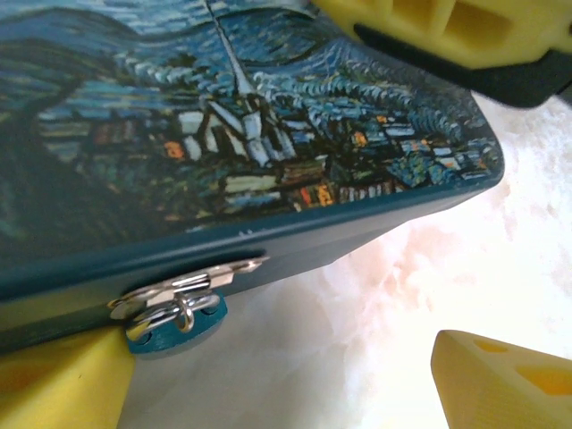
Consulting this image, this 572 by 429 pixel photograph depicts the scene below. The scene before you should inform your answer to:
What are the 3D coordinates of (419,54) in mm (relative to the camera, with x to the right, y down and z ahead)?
(27, -31, 67)

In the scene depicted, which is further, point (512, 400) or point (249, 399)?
point (249, 399)

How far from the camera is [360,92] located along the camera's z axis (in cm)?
6.9

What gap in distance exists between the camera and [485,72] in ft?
0.203

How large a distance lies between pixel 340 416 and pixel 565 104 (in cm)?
42.5

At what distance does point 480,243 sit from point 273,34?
18.4cm

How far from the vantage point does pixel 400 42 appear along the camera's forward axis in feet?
0.221

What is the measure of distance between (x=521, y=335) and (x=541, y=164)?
0.553 ft

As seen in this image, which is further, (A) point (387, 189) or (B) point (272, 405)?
(B) point (272, 405)

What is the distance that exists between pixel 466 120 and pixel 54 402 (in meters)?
0.103

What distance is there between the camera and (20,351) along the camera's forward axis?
7.5cm

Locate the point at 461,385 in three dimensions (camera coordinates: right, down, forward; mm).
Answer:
(42, 39, 81)

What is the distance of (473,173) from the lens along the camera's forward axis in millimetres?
74

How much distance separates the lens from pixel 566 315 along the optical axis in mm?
209

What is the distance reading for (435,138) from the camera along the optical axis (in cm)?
7.3

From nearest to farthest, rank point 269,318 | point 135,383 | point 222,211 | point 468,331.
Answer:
point 222,211 → point 135,383 → point 269,318 → point 468,331

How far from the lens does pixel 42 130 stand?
0.137 feet

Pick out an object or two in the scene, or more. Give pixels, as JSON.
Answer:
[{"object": "small silver clasp", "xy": [183, 293]}]
